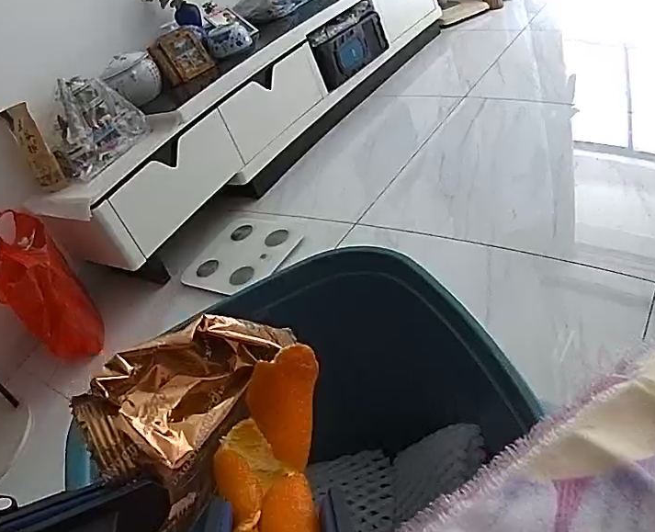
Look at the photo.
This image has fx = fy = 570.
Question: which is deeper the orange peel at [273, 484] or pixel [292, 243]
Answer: pixel [292, 243]

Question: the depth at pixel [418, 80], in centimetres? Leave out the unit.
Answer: 220

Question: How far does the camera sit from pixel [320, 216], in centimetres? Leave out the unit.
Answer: 160

